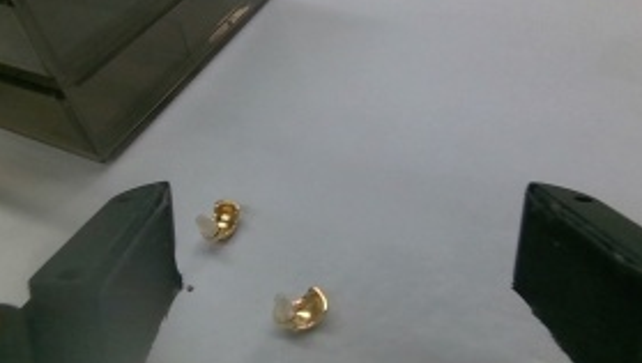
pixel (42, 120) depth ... 7.2 inches.
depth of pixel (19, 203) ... 7.0 inches.
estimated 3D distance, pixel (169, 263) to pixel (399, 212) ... 3.4 inches.
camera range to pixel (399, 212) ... 6.3 inches.
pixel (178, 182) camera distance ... 7.0 inches.
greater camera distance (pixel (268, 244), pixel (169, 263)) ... Pixel (268, 244).
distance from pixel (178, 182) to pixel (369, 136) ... 2.8 inches.
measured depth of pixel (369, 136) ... 7.2 inches.
